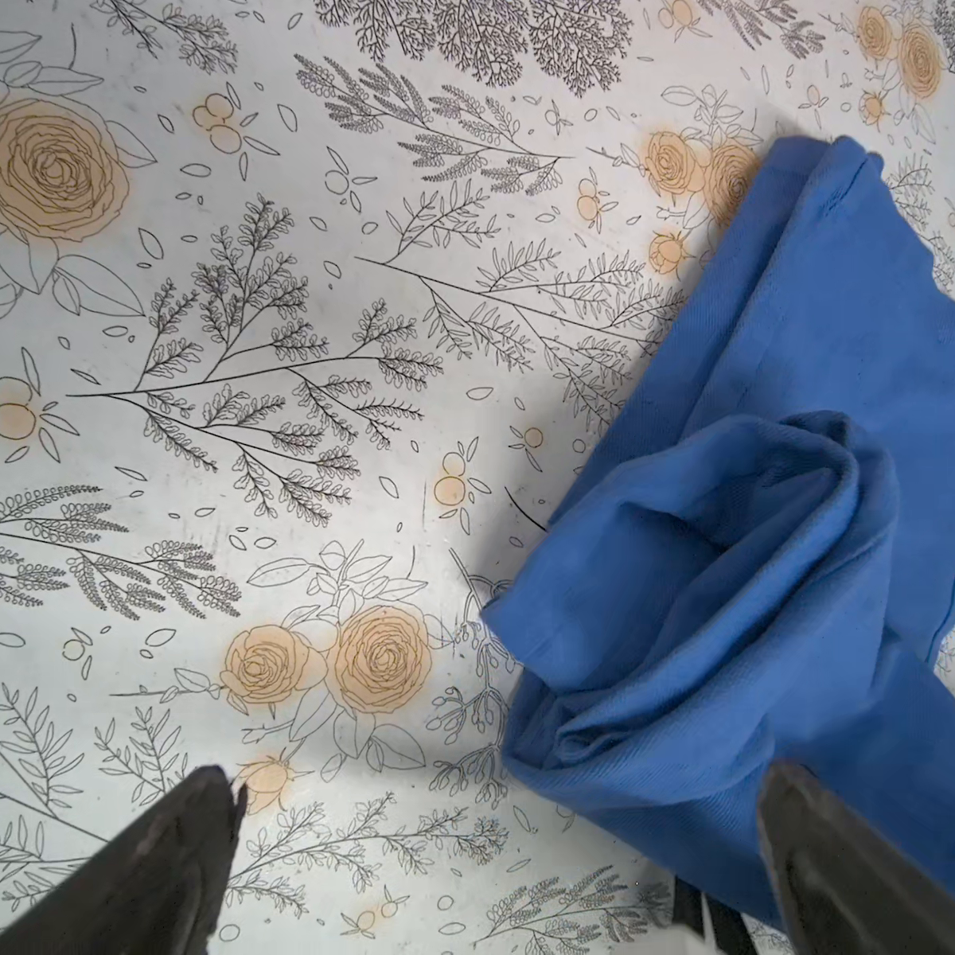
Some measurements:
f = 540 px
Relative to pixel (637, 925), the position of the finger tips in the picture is higher.
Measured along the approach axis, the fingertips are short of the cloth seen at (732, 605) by 0.075 meters.
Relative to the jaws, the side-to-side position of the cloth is 0.081 meters right.
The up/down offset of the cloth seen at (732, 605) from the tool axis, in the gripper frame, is 0.024 meters down.
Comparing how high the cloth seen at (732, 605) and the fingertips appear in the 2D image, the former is higher.
